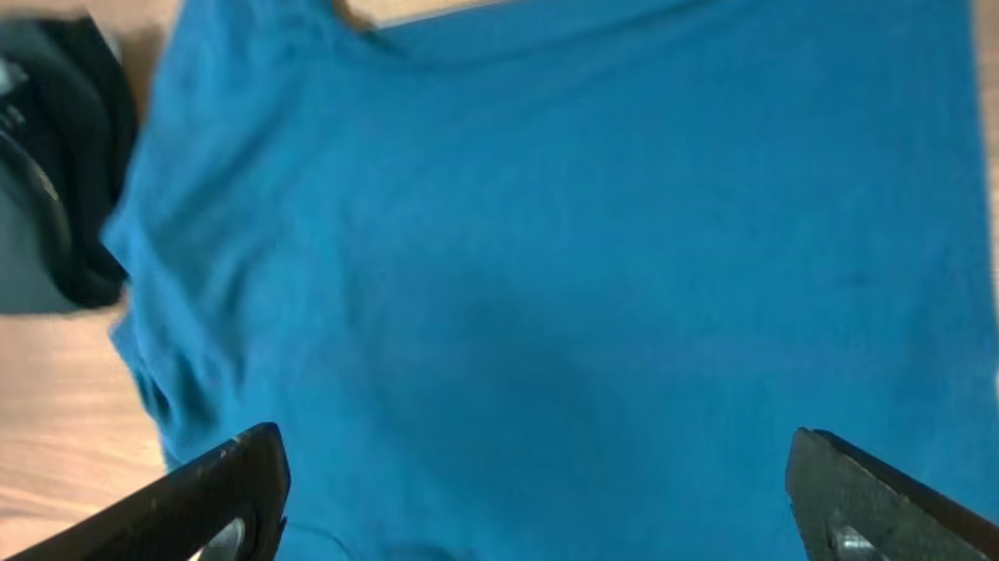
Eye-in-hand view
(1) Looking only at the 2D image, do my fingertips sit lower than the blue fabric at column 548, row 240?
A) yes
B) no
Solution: A
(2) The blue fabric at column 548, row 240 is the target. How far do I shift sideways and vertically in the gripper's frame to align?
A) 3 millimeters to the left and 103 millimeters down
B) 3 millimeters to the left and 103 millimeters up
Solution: A
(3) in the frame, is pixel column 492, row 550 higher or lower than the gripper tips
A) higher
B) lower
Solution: B
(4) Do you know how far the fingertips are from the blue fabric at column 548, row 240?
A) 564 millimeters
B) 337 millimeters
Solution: B
